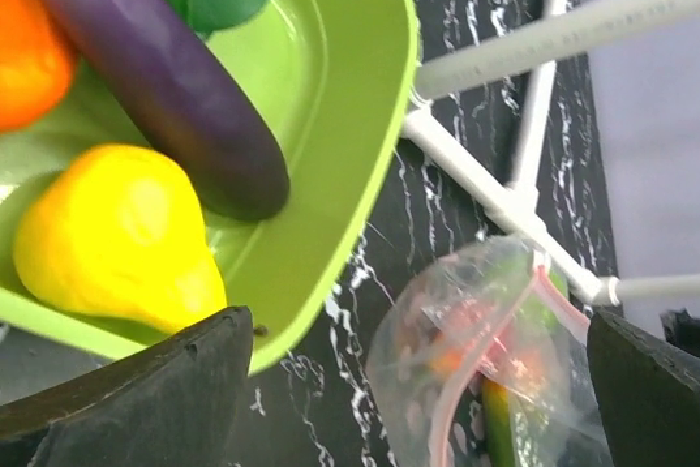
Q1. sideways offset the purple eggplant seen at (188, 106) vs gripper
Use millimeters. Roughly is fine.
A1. Left 99 millimetres.

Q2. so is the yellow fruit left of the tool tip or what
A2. Yes.

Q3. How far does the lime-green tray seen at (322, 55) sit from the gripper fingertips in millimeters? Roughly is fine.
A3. 278 millimetres.

